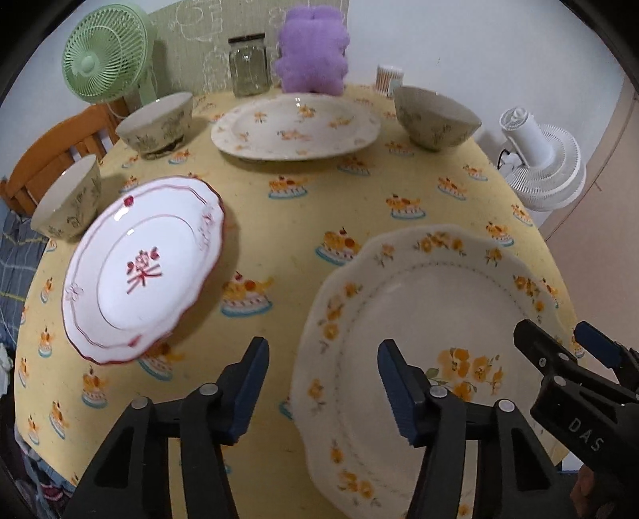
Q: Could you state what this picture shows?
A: The picture shows black robotic grippers in front of a table set with floral plates and bowls, with small fans nearby.
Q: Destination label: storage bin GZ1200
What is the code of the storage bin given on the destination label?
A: The storage bin code is GZ1200.
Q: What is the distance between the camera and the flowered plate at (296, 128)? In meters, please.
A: Roughly 0.286 m from the viewpoint.
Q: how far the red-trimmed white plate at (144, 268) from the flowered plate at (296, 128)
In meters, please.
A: Close to 0.255 m.
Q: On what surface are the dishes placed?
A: The dishes are on a table with a yellow covering printed with desserts.
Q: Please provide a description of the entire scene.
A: Several decorated white plates and patterned bowls are arranged on a table with a yellow dessert-print covering. A green fan, a white fan, a glass jar and a purple object stand around the far side of the table. Black robotic grippers extend into the view from the bottom and the right.
